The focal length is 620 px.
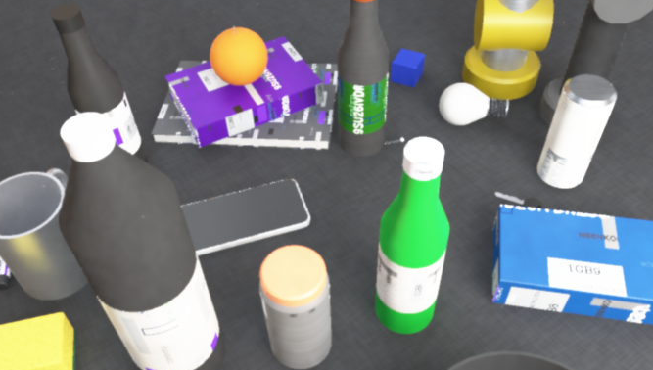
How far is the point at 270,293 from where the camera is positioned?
1.703 feet

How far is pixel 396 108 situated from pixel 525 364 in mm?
437

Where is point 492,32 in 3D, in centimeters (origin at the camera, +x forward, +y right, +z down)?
(80.7, 21.0, -19.3)

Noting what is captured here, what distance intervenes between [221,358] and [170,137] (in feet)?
1.116

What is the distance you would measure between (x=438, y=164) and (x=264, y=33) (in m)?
0.599

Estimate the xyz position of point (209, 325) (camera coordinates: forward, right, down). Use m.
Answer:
(0.561, -0.107, 0.129)

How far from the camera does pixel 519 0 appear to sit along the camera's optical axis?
2.581 feet

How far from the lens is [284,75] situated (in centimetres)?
85.1

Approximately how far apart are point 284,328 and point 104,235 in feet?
0.646

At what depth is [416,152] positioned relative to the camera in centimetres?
48.4

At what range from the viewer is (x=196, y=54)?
0.972 meters

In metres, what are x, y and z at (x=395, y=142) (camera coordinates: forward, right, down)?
(0.820, 0.089, -0.055)

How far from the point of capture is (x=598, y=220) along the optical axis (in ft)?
2.208

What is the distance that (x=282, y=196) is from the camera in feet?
2.476

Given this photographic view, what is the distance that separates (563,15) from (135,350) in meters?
0.826

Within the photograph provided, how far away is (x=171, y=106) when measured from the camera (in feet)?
2.839

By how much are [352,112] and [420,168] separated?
0.290m

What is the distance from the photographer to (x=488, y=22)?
2.627ft
